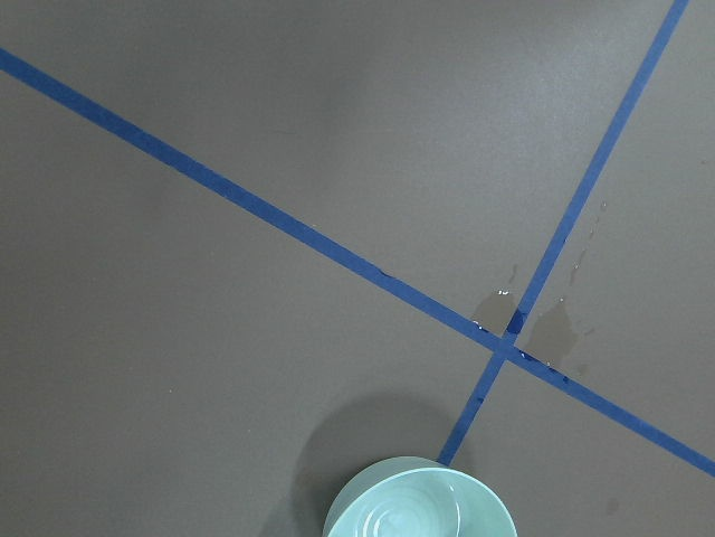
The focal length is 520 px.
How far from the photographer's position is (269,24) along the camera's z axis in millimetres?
298

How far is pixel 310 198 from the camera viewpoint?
1.014ft

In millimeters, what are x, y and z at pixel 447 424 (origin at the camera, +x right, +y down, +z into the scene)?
(58, 100, 336)

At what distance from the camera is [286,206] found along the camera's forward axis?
1.006 ft

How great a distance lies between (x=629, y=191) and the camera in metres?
0.353

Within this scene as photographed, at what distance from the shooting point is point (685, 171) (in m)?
0.361

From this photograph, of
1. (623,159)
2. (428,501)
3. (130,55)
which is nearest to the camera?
(130,55)

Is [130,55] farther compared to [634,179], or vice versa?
[634,179]

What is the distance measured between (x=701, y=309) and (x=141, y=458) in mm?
387

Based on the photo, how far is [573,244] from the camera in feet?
1.136

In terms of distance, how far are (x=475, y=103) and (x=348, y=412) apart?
209 mm

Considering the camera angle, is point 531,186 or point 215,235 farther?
point 531,186

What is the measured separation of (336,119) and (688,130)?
9.77 inches

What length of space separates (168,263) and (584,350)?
27.5 cm

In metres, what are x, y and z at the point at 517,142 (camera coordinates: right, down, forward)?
(0.103, -0.082, 0.334)

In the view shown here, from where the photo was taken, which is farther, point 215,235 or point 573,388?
point 573,388

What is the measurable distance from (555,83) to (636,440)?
0.829ft

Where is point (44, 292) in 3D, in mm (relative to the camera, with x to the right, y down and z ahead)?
(-172, 12, 283)

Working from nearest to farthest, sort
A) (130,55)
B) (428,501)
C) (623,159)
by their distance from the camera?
(130,55) < (428,501) < (623,159)

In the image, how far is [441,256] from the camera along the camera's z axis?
328 millimetres

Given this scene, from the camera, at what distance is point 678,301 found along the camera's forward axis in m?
0.367

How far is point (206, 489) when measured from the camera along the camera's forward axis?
30.7 cm

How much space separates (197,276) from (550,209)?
0.746 feet
